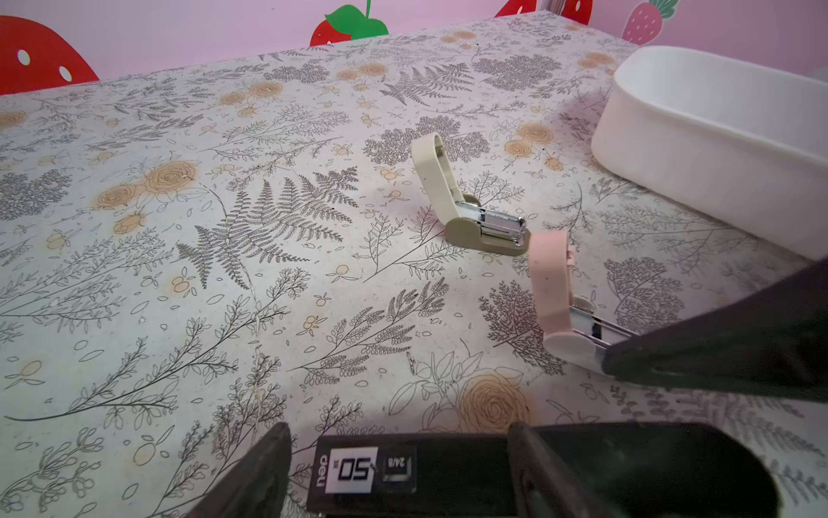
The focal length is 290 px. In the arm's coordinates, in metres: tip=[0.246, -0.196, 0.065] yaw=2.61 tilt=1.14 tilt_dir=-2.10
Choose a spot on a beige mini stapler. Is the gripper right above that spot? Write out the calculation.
Beige mini stapler: pixel (481, 229)
Going straight down, the gripper lands at: (399, 447)
Gap right in the picture ≈ 0.061 m
Gap up in the picture ≈ 0.137 m
Picture right, in the arm's axes = (cos(yaw), sin(yaw)) = (cos(2.61), sin(2.61)) = (-0.862, 0.507)
Picture up, in the arm's axes = (-sin(yaw), cos(yaw)) = (-0.507, -0.862)
Move = gap right × picture right + gap up × picture up = 0.061 × (-0.862, 0.507) + 0.137 × (-0.507, -0.862) = (-0.122, -0.087) m
New position = tip + move = (0.246, -0.196) + (-0.122, -0.087) = (0.124, -0.283) m
Distance to move = √((-0.122)² + (-0.087)²) = 0.150 m
Lined up (within 0.02 m)? 0.150 ≥ 0.02, so no
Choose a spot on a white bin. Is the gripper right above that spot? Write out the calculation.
White bin: pixel (711, 128)
Going straight down, the gripper lands at: (399, 447)
Gap right in the picture ≈ 0.226 m
Gap up in the picture ≈ 0.186 m
Picture right, in the arm's axes = (cos(yaw), sin(yaw)) = (cos(2.61), sin(2.61)) = (-0.862, 0.507)
Picture up, in the arm's axes = (-sin(yaw), cos(yaw)) = (-0.507, -0.862)
Move = gap right × picture right + gap up × picture up = 0.226 × (-0.862, 0.507) + 0.186 × (-0.507, -0.862) = (-0.289, -0.046) m
New position = tip + move = (0.246, -0.196) + (-0.289, -0.046) = (-0.043, -0.242) m
Distance to move = √((-0.289)² + (-0.046)²) = 0.293 m
Lined up (within 0.02 m)? 0.293 ≥ 0.02, so no
